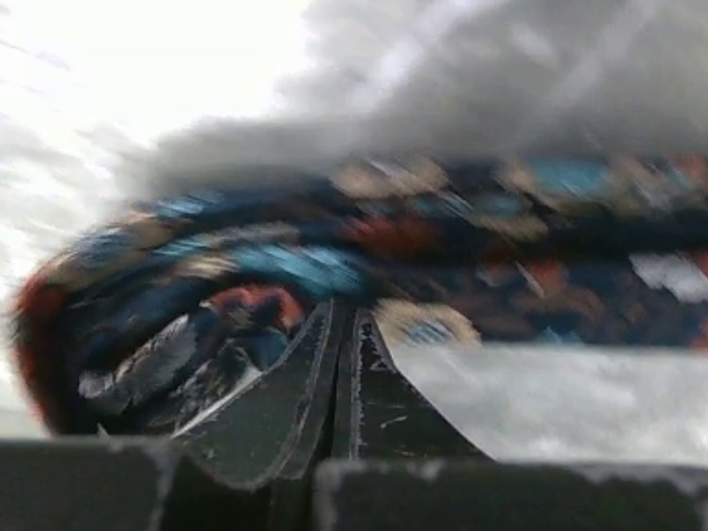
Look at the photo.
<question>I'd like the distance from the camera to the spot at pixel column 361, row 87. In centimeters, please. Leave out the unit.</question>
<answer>14.3</answer>
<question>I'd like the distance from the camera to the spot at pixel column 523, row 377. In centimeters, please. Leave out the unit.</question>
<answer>18.5</answer>
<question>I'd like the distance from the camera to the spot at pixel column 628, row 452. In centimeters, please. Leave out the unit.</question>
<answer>19.8</answer>
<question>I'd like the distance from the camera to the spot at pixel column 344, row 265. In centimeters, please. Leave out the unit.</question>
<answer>15.3</answer>
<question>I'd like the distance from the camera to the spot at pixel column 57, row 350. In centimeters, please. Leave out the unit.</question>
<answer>17.2</answer>
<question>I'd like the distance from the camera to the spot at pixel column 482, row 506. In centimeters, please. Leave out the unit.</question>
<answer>3.3</answer>
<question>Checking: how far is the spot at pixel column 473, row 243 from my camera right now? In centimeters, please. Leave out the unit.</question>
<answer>14.9</answer>
